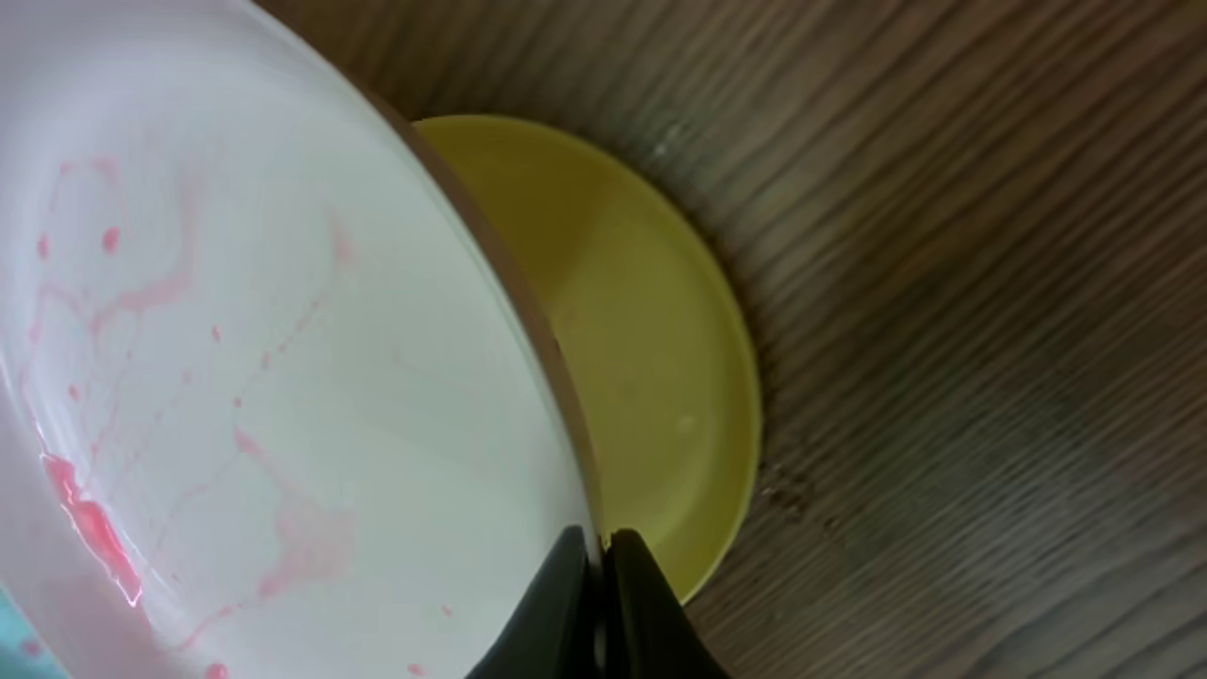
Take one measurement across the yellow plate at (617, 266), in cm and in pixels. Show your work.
Real size ≈ 13.9 cm
Opposite edges: (535, 125), (727, 546)
Size in the image = √((727 - 535)² + (546 - 125)²) = 463 px
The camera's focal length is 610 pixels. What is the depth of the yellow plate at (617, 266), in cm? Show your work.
Distance = focal length × real size / size in the image = 610 × 13.9 / 463 = 18.3 cm
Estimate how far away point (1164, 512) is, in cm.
16.2
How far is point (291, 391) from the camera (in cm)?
12.9
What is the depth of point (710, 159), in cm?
17.7
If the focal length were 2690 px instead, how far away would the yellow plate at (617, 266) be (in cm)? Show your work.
Distance = focal length × real size / size in the image = 2690 × 13.9 / 463 = 80.8 cm
